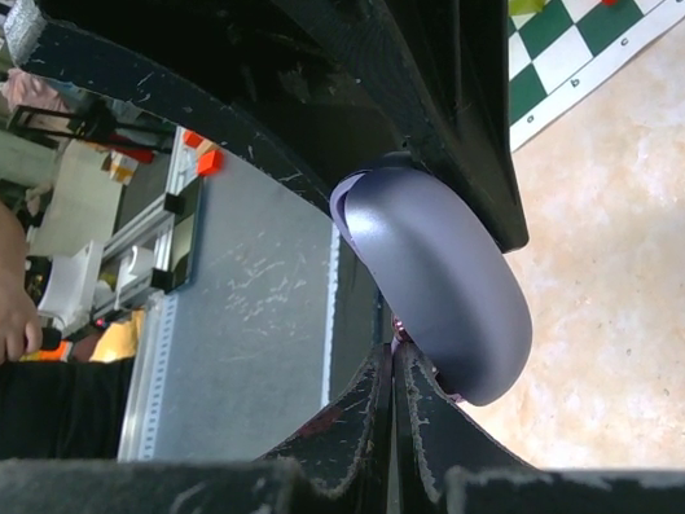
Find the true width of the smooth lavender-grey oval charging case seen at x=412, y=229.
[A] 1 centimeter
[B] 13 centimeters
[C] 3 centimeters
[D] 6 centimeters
[C] 3 centimeters
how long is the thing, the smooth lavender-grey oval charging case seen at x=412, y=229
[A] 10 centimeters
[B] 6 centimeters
[B] 6 centimeters
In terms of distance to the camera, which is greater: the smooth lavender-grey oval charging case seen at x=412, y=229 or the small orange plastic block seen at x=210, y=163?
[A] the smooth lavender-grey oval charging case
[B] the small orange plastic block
[B] the small orange plastic block
